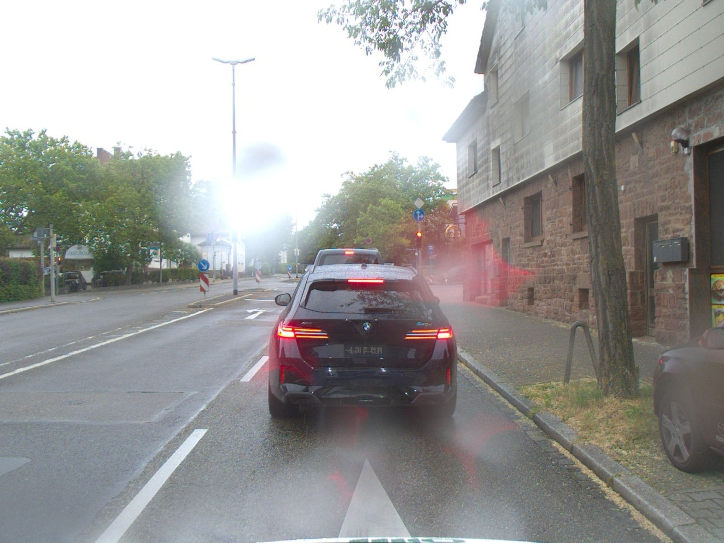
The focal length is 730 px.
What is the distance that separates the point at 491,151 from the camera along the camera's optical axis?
23044 millimetres

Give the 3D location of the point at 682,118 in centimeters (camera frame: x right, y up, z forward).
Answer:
(508, 231, 1151)

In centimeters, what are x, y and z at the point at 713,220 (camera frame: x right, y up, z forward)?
(533, 73, 1101)

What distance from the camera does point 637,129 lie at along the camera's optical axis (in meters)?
13.2

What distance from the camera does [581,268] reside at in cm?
1608

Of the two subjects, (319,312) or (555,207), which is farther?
(555,207)

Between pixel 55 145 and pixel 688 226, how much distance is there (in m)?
54.7

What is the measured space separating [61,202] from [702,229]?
51.1 meters

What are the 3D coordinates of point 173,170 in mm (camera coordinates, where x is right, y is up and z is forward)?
(-15317, 7812, 59506)

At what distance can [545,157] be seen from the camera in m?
17.6

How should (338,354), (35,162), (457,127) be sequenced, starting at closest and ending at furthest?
(338,354)
(457,127)
(35,162)

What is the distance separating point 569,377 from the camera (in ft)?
27.9

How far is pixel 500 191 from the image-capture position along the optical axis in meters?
22.0

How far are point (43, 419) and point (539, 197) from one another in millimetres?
15142

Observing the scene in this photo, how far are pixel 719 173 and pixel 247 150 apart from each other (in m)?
24.8

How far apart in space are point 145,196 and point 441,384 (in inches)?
2241

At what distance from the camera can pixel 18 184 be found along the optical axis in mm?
53175

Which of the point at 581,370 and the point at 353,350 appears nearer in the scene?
the point at 353,350

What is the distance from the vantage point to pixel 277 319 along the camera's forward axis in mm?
6587

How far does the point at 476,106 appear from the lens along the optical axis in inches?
941

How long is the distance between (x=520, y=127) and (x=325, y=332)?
15156 millimetres

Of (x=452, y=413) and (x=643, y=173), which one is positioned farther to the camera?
(x=643, y=173)

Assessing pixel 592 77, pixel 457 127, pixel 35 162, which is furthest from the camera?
pixel 35 162
